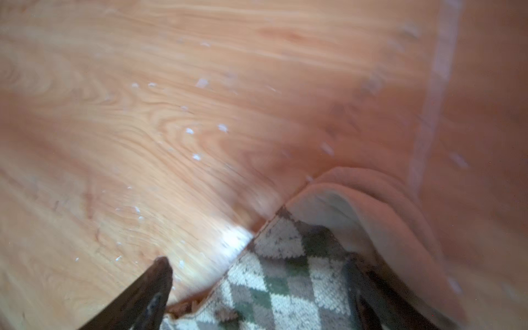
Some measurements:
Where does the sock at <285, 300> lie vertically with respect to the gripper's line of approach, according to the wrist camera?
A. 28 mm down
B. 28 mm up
A
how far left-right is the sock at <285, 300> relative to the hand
17 mm right
